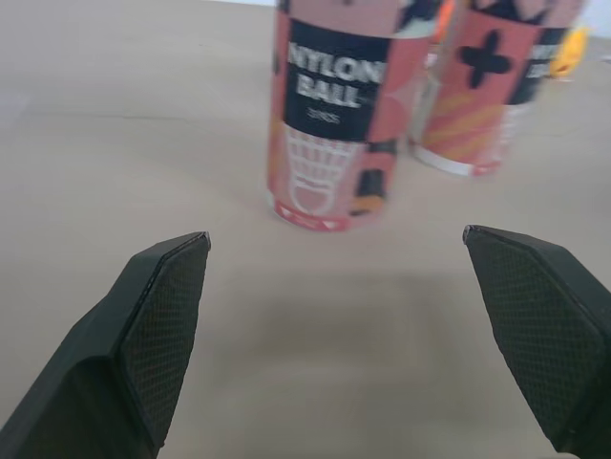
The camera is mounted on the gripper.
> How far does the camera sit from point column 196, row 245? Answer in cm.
approx. 9.0 cm
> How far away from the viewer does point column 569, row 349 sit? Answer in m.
approx. 0.063 m
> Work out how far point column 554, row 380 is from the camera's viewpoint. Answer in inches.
approx. 2.6 in
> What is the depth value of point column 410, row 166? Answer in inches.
approx. 9.7 in
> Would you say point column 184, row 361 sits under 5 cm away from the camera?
no
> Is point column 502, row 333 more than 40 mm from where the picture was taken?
yes
